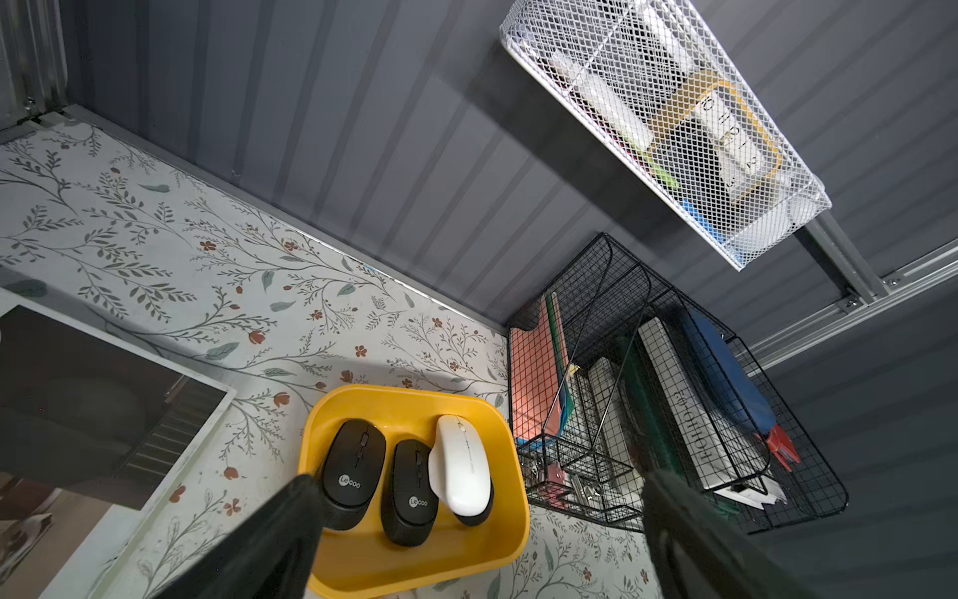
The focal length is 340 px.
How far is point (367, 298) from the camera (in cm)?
50.1
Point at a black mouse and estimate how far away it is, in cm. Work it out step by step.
Position in the image: (351, 470)
Endpoints: (323, 464), (376, 487)
Span in pixels = √((376 − 323)² + (487 − 464)²) = 58 px
Real span ≈ 5.6 cm
Depth = focal length × real span ÷ span in pixels = 340 × 5.6 ÷ 58 = 32.8 cm
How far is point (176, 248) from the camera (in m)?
0.38
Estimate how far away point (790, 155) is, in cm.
34.5
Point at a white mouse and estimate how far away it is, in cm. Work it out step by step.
Position in the image: (460, 481)
Endpoints: (428, 465), (488, 465)
Span in pixels = 488 − 428 = 60 px
Real span ≈ 6.6 cm
Depth = focal length × real span ÷ span in pixels = 340 × 6.6 ÷ 60 = 37.4 cm
